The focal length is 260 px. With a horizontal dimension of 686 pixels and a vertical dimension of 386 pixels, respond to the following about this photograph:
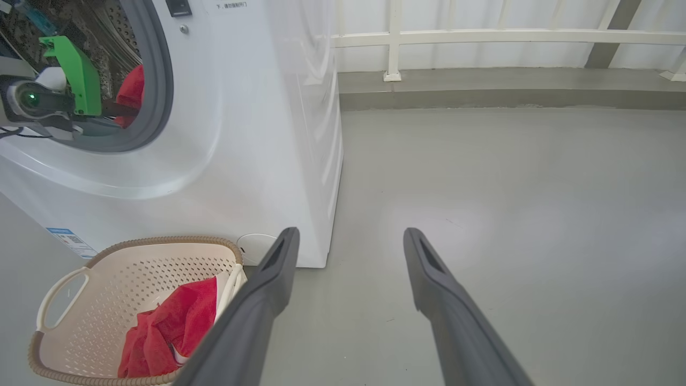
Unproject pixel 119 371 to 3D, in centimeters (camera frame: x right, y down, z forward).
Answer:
(-38.5, 27.4, 44.0)

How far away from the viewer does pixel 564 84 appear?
3.239ft

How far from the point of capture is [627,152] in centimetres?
78.2

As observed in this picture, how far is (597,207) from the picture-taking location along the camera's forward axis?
0.636 metres

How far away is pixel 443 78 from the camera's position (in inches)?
43.58

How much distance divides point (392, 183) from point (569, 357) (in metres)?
0.532

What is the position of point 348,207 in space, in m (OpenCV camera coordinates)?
(0.019, -0.019, 0.711)

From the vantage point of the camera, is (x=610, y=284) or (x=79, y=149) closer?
(x=79, y=149)

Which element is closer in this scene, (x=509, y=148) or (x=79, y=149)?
(x=79, y=149)

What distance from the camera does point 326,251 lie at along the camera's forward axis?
0.545 meters

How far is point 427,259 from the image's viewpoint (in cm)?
9.2

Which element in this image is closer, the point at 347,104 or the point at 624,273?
the point at 624,273

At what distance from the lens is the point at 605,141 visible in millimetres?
827

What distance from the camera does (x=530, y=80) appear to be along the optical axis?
40.75 inches

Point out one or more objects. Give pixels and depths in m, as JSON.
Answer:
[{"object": "low kerb", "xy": [482, 91], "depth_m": 1.009}, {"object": "white railing", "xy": [482, 37], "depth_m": 1.005}, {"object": "washing machine", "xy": [240, 134], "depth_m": 0.335}]

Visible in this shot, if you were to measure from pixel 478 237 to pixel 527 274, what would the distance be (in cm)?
12.1

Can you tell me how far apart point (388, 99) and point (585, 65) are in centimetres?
93.4

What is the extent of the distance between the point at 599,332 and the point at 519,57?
118.0 cm
